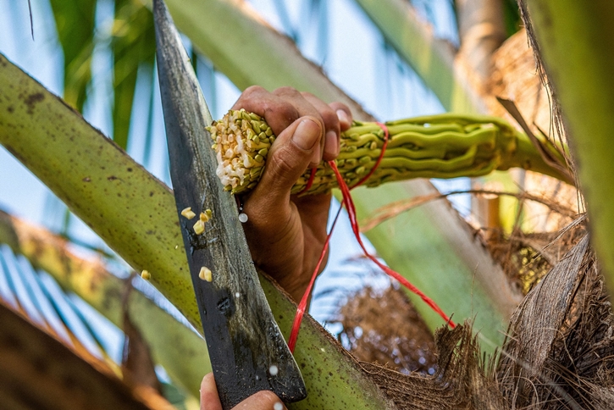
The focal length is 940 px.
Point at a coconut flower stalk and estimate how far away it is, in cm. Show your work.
Pixel: (401, 152)
Endpoints: (218, 152), (555, 147)
Size in pixels = √((555 - 218)² + (152 - 147)²) = 337 px
Real size ≈ 27.0 cm
Distance from the camera = focal length · real size / size in pixels = 940 · 27.0 / 337 = 75.3 cm
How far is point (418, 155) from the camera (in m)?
0.760
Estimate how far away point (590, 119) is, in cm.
40.5
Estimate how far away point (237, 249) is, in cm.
61.5
